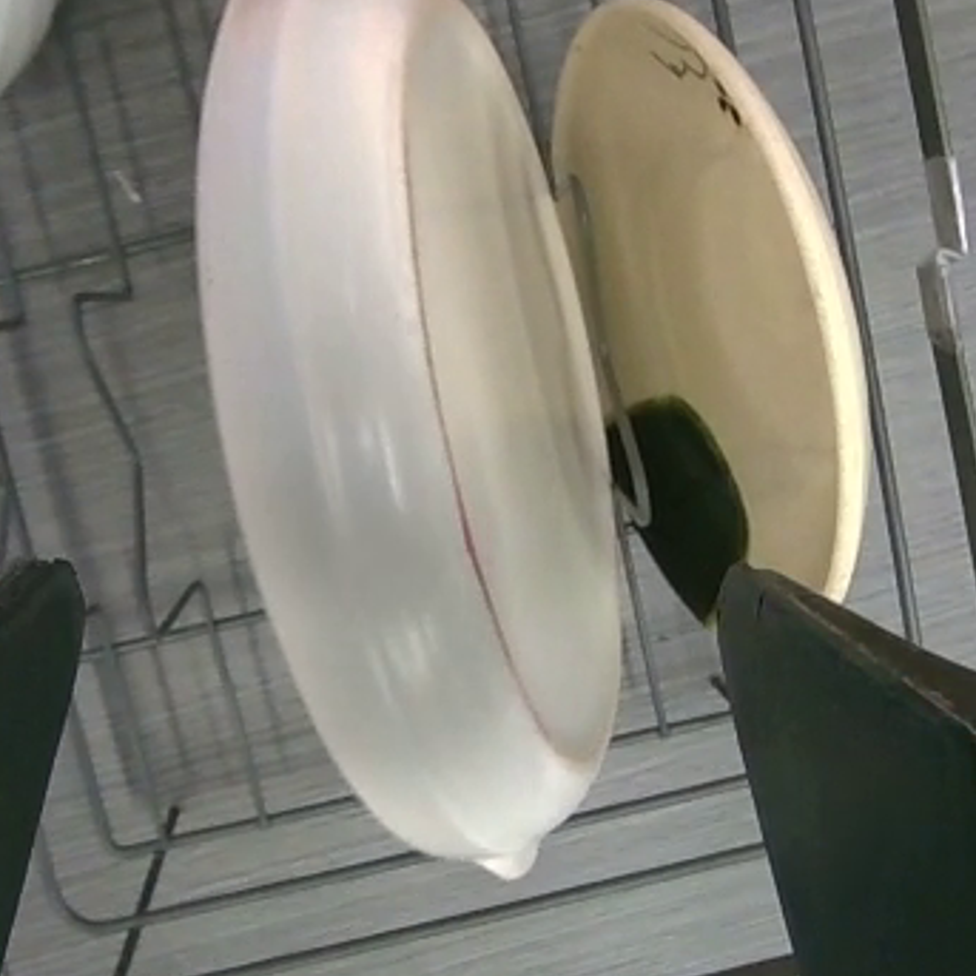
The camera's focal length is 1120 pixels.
- Where would you grab the dish rack at 226,948, its left or right side, to pull it out toward the nearest side edge of the image?
- Left.
- Suppose the picture is shown in a mirror. Does the dish rack at 226,948 then appear on the right?
- Yes.
